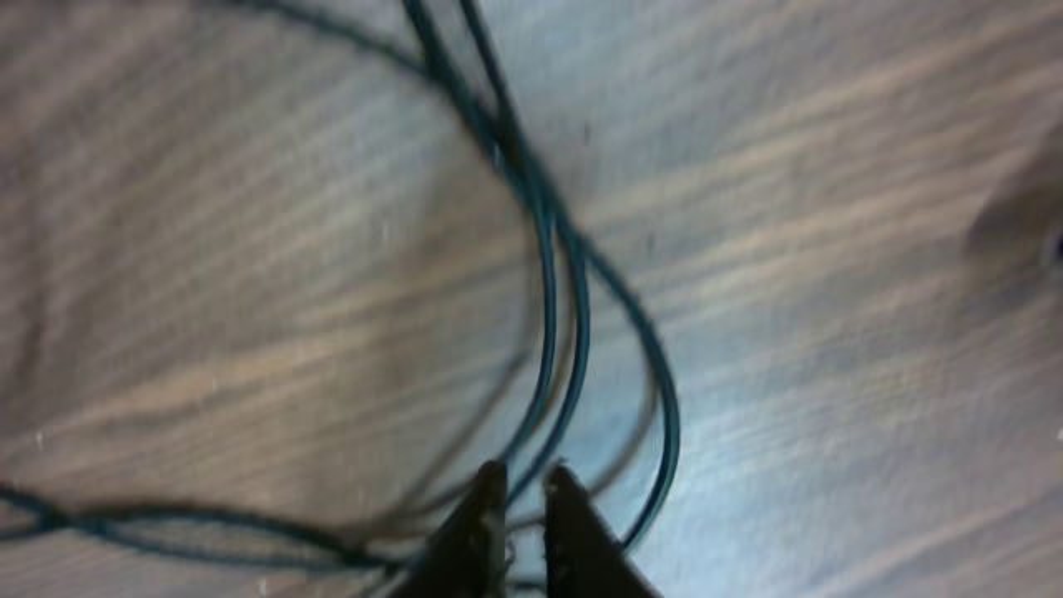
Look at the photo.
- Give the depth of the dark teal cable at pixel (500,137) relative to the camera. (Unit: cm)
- 15.3 cm.
